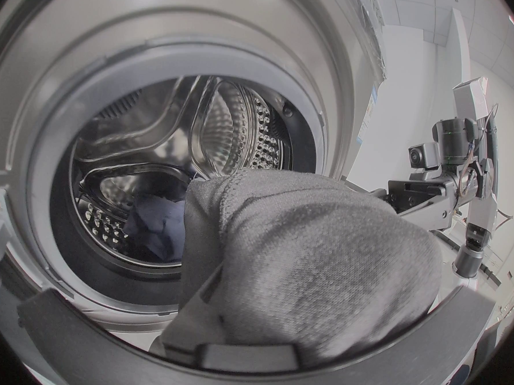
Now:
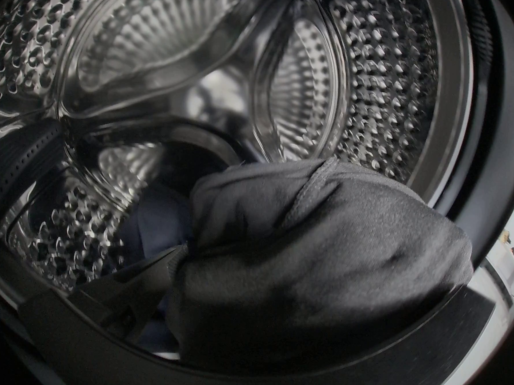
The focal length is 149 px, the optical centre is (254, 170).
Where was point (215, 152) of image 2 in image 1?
[174, 175]
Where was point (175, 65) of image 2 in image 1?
[147, 134]
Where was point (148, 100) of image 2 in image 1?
[134, 153]
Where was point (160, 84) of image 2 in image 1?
[140, 144]
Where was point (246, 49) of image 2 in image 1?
[185, 121]
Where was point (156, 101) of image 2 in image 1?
[139, 153]
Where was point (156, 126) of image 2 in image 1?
[140, 166]
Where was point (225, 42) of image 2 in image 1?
[173, 119]
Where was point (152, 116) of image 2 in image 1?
[137, 161]
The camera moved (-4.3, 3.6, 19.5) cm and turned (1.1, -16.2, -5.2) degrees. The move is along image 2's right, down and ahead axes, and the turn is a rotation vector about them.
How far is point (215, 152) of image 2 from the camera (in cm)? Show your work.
In image 1: (174, 175)
Lens distortion: too large to triangulate
Depth by eye ≈ 21.6 cm
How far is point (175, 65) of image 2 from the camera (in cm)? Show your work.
In image 1: (147, 134)
Lens distortion: too large to triangulate
Depth by eye ≈ 14.4 cm
